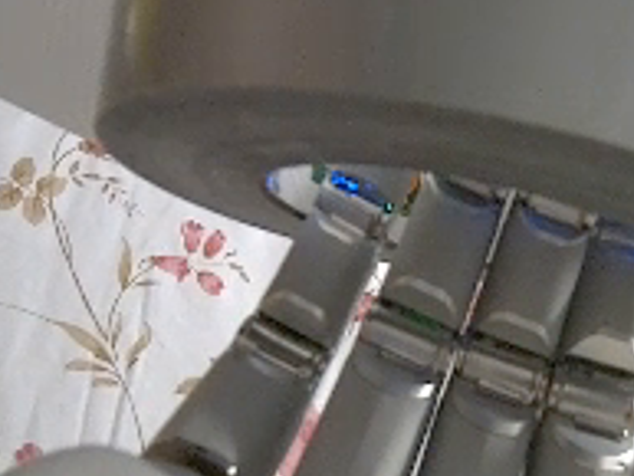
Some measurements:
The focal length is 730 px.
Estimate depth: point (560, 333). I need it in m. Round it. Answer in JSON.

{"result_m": 0.12}

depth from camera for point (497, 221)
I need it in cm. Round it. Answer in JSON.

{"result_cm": 13}

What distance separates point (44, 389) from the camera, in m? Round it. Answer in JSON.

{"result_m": 0.55}

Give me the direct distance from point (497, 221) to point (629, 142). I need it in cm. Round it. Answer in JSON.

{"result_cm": 4}

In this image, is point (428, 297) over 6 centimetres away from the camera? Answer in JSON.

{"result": true}

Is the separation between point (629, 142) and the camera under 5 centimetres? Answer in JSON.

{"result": false}

